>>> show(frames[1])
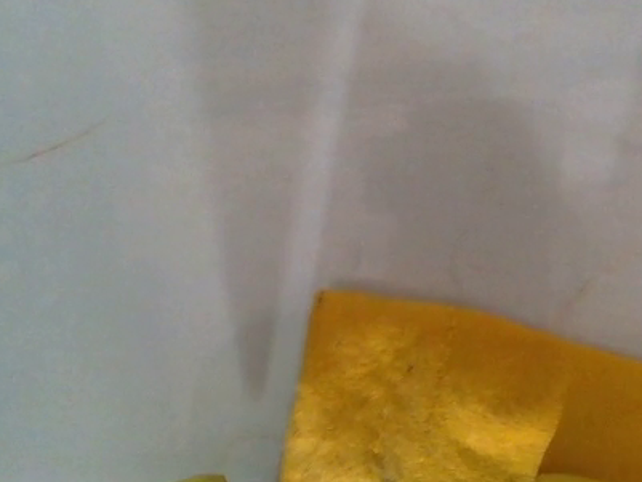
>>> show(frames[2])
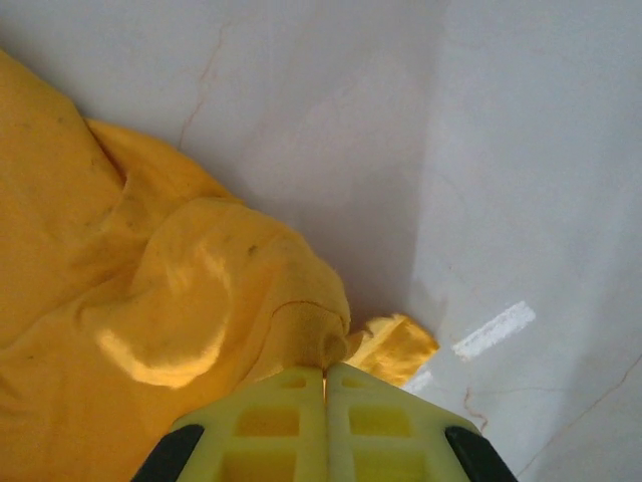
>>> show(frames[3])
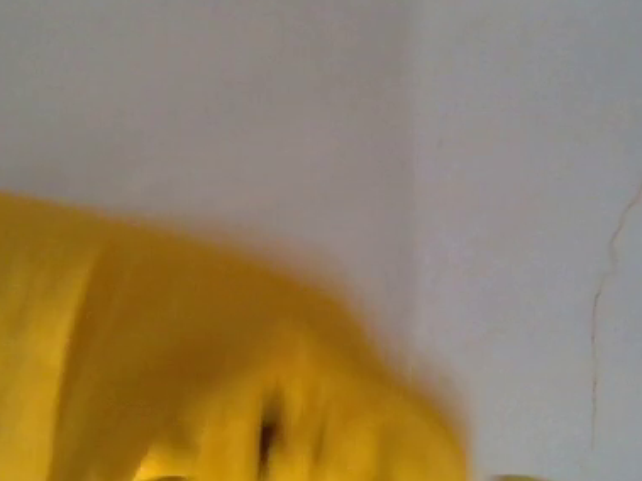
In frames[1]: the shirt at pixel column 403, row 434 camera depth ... 91 millimetres
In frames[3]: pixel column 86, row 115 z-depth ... 224 millimetres
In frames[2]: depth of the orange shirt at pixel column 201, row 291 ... 184 millimetres
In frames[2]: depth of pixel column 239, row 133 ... 221 millimetres
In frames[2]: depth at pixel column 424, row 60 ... 202 millimetres
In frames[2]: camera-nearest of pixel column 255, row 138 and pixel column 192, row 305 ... Pixel column 192, row 305
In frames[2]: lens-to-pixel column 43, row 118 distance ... 225 millimetres
